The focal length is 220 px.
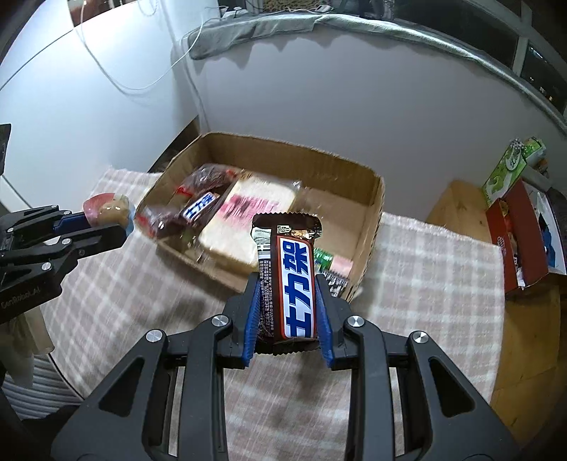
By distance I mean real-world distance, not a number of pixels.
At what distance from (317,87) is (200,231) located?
520mm

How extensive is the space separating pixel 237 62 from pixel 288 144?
1.579 ft

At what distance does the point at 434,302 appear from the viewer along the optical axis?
19.4 centimetres

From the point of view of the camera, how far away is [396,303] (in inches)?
7.97

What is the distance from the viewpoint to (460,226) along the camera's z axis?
0.506 meters

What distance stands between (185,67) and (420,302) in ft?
2.821

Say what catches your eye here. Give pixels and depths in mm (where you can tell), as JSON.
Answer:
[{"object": "checked cloth", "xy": [425, 283], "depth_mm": 208}, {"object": "cardboard box", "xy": [372, 220]}, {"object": "chocolate bar", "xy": [296, 279], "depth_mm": 105}]

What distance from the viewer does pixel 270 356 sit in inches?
7.41

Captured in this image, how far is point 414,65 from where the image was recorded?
36.3 centimetres

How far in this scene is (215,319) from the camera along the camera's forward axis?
0.252 ft

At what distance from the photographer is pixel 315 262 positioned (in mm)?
223

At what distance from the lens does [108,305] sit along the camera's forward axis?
0.725 ft

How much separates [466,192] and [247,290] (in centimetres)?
81.6

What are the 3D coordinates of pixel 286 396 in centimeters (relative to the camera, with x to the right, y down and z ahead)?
(0.2, 16.7, 16.3)

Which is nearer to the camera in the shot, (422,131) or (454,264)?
(454,264)

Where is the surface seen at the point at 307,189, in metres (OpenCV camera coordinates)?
(0.029, -0.045, 0.284)

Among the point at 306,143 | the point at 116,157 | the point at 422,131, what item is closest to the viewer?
the point at 116,157

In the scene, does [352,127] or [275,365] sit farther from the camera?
[352,127]
